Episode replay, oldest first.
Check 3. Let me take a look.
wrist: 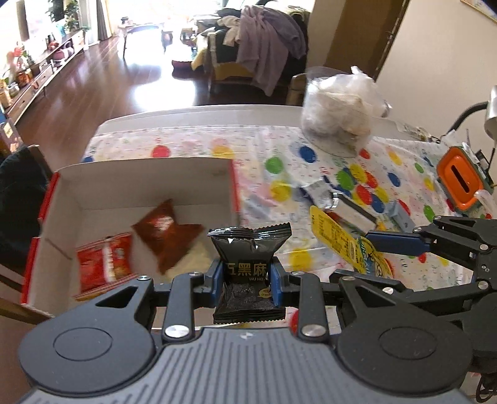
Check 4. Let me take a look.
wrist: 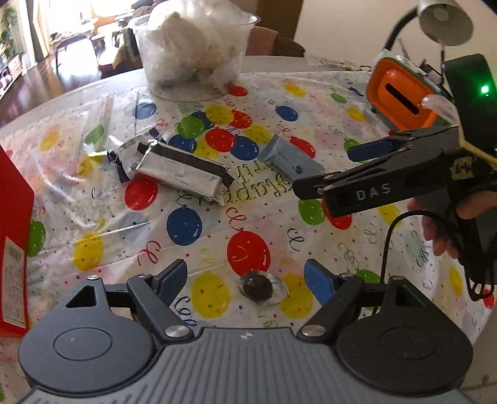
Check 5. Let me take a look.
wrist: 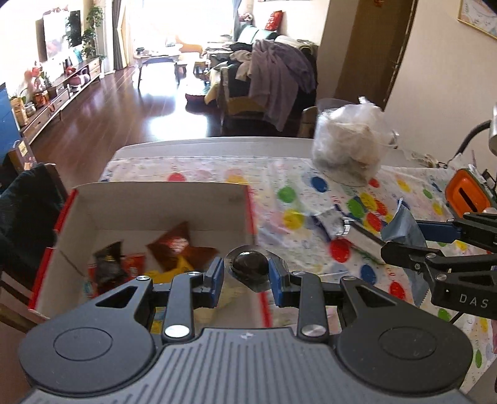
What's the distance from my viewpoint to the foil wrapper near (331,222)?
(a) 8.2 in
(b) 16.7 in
b
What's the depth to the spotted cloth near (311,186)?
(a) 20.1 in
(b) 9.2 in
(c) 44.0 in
a
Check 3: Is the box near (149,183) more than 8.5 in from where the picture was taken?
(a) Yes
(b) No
a
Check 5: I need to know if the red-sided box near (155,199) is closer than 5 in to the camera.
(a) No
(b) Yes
a
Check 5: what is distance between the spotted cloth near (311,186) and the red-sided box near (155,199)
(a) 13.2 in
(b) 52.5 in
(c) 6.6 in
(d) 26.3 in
a
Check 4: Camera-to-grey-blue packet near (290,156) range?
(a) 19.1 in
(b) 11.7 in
b
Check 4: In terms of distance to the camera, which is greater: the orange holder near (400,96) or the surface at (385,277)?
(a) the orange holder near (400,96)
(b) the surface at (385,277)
a
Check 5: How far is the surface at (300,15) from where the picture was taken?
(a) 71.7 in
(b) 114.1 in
a
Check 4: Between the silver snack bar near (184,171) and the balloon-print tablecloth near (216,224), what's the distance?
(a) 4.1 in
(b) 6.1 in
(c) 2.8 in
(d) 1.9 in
c
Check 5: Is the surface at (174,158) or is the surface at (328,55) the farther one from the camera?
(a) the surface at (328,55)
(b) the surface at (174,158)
a
